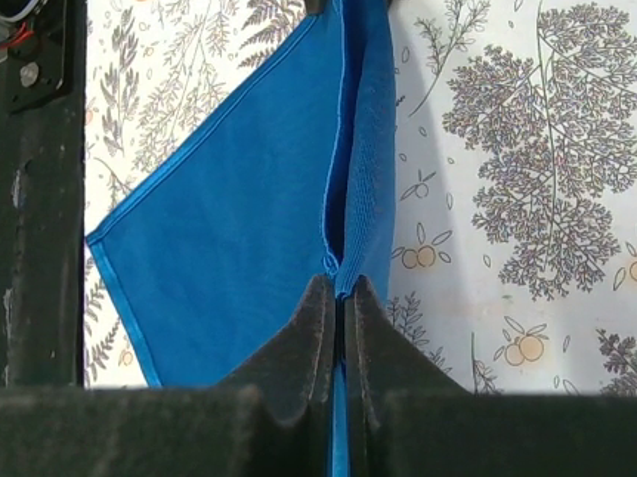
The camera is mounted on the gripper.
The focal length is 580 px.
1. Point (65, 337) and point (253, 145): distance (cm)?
18.2 centimeters or so.
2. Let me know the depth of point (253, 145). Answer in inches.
Looks like 12.6 inches.
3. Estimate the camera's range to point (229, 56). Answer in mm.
I'd say 352 millimeters.
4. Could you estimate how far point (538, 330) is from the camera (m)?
Approximately 0.237 meters.
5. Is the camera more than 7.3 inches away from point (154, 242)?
Yes
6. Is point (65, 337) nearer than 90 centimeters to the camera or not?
Yes
